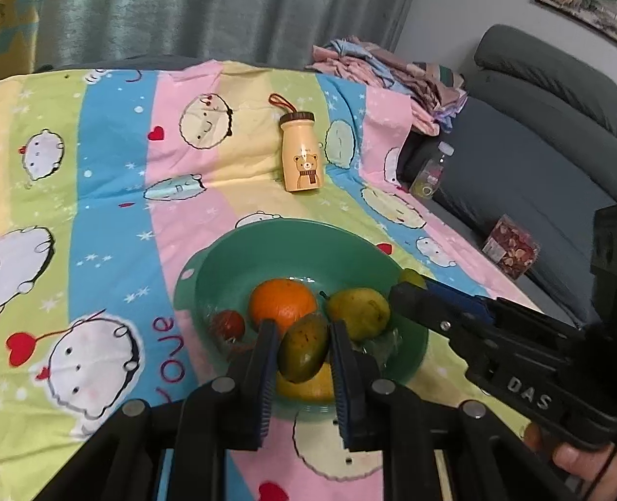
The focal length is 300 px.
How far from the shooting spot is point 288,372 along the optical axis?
0.350 ft

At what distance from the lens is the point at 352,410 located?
0.234 ft

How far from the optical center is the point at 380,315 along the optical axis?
0.28 meters

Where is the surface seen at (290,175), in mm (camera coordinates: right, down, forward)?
(-31, -129, 499)

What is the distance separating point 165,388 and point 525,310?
0.929 ft

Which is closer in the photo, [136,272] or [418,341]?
[418,341]

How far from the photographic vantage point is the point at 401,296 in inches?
6.22

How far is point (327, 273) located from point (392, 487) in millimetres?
294

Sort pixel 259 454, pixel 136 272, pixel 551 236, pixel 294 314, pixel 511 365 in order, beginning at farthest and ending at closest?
1. pixel 551 236
2. pixel 136 272
3. pixel 294 314
4. pixel 259 454
5. pixel 511 365

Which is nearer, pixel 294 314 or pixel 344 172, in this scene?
pixel 294 314

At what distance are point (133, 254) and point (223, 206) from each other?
0.532 feet

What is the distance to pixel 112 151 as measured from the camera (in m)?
0.37

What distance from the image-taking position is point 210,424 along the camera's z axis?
0.06 m

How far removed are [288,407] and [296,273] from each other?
0.598ft

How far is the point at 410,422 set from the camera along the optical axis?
2.42 inches

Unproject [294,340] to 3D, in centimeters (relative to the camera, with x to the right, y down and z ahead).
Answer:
(-0.5, 3.4, 10.9)

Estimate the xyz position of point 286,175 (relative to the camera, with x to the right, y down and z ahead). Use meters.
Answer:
(-0.039, -0.131, 0.510)

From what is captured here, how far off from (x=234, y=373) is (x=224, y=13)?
1003 millimetres

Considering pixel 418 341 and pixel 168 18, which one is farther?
pixel 168 18

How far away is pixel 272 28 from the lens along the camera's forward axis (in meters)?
0.82

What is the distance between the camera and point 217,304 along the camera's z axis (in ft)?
0.89

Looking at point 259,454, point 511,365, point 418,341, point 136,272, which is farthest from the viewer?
point 136,272

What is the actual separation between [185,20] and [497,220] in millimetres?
1006
